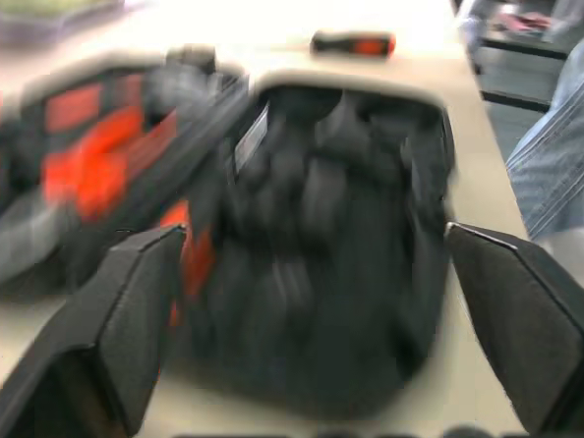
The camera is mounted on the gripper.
Which of pixel x=280, y=332 and pixel x=571, y=411 is at the front, depth-wise?
A) pixel x=571, y=411
B) pixel x=280, y=332
Answer: A)
Compute the norm of the vector from pixel x=236, y=286 to pixel x=336, y=296.
A) 4.4 centimeters
B) 9.0 centimeters
Answer: A)
How far is pixel x=336, y=296 from where the picture was taken?
A) 34.7 centimeters
B) 16.9 centimeters
Answer: B)
Compute the depth of pixel x=236, y=286 in camera coordinates.
A) 9.1 centimeters
B) 16.7 centimeters
C) 30.8 centimeters
Answer: B)
When you look at this picture and think about how far things are from the camera, which would you say is nearer, pixel x=11, y=258 or pixel x=482, y=260?
A) pixel x=11, y=258
B) pixel x=482, y=260
Answer: B)
